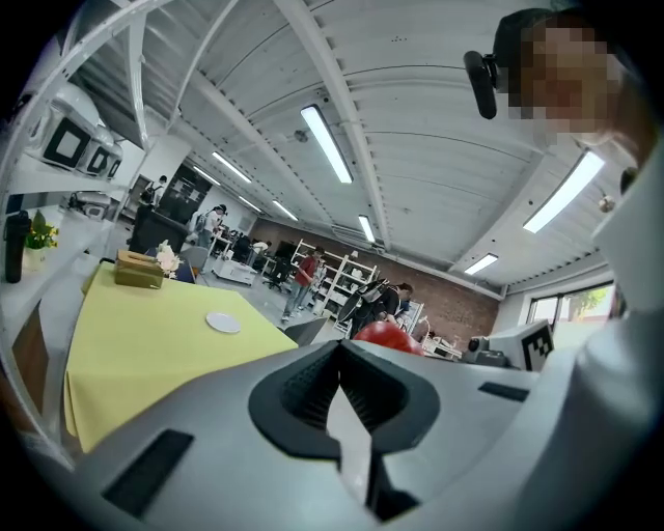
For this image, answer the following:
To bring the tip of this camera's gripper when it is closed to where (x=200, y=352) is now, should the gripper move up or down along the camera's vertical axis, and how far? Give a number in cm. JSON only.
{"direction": "down", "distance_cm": 21.9}

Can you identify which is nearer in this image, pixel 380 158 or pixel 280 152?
pixel 380 158

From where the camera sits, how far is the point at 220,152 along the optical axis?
3.31 meters

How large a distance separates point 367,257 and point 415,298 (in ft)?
6.40

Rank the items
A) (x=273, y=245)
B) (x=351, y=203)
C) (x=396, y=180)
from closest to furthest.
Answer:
(x=396, y=180) → (x=351, y=203) → (x=273, y=245)

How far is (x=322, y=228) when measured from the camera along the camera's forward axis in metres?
5.48

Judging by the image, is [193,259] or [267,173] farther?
[267,173]

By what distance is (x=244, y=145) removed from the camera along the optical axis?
273.7 centimetres

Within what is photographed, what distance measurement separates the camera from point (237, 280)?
3480 mm

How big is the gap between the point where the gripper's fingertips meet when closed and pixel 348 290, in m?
4.79

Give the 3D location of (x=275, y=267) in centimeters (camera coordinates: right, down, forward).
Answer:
(-188.7, 12.7, 482.0)

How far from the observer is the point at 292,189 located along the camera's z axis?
13.263 ft

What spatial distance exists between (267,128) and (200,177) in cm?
400.3

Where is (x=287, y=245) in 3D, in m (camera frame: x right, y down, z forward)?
(-1.635, -0.626, 5.342)

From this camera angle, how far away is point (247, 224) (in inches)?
195.59

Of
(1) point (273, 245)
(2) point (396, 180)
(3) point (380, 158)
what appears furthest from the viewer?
(1) point (273, 245)

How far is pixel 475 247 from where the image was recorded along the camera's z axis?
2299mm

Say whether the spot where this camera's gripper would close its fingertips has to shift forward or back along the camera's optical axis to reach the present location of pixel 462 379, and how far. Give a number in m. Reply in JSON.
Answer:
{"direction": "back", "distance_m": 0.062}

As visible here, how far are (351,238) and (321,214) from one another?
1241 mm

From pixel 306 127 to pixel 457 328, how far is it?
5.74 m

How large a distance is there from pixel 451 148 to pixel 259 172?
4.38m

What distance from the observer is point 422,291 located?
13.890 feet

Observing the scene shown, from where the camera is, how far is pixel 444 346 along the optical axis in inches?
133.82

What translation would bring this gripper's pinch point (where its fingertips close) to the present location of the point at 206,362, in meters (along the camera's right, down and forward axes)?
(-0.378, 0.236, 0.224)

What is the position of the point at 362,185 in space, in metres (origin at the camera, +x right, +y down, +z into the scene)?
(0.521, -1.460, 2.730)

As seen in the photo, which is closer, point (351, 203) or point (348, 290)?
point (351, 203)

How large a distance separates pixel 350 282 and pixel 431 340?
2862 millimetres
